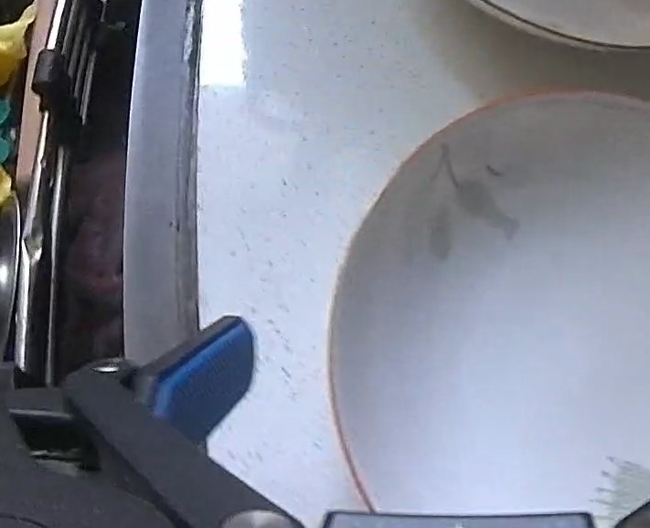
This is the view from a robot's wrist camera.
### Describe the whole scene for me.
A pale round dish with an orange-brown rim and a faded leaf-like pattern sits on a white speckled surface, with the edge of another dish at the top right. A grey strip runs down the left side, and beyond it are metal rods and some yellow and green items. Dark gripper parts, one with a blue pad, show along the bottom.

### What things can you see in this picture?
A bowl or plate, part of another dish, metal rods, gripper parts

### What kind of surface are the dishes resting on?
They are on a shiny, white speckled surface with a grey strip along its left edge.

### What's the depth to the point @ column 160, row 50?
Approx. 246 mm.

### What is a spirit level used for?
Checking whether a surface is level or upright

